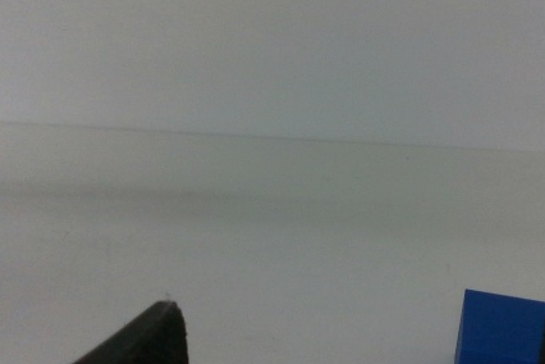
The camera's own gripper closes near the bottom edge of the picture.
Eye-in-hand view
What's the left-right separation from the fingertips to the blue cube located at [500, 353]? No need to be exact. Right 7 centimeters
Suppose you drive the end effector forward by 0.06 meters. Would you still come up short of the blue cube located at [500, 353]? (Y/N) Y
